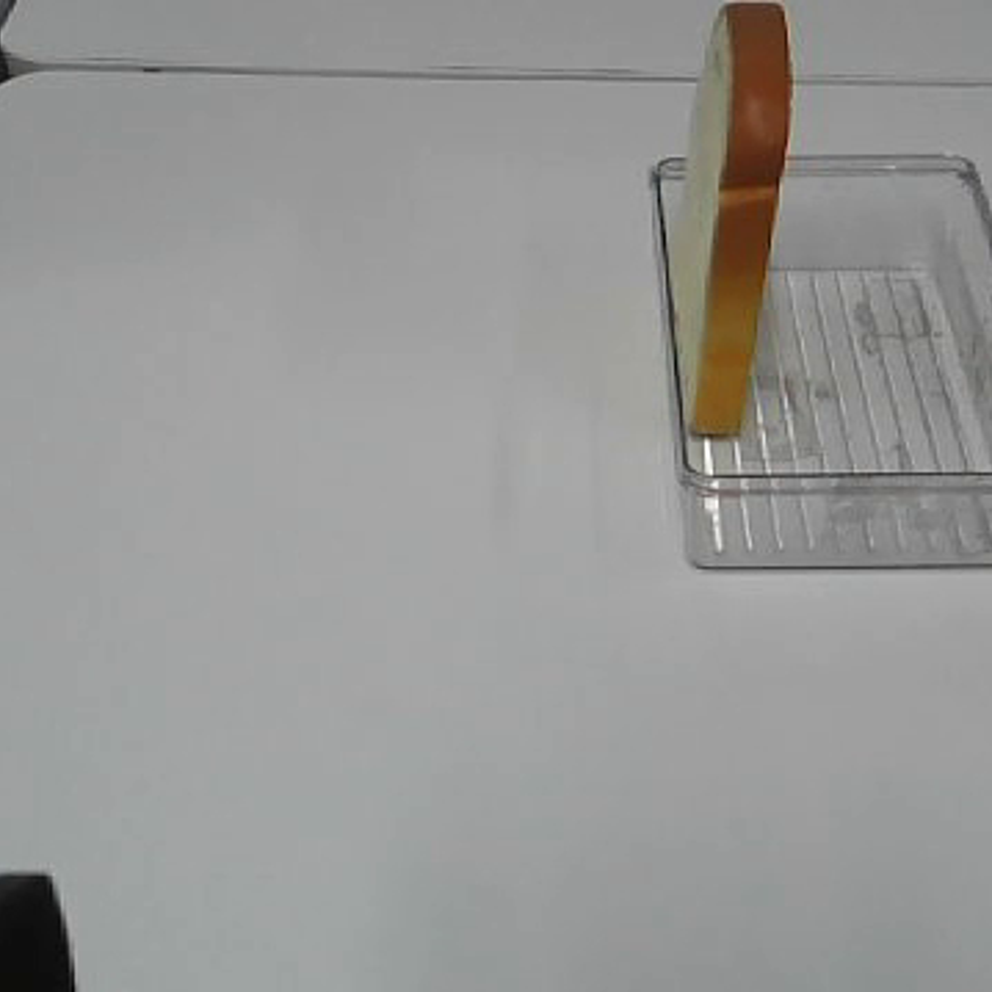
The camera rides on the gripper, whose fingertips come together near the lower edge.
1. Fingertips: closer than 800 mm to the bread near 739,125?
yes
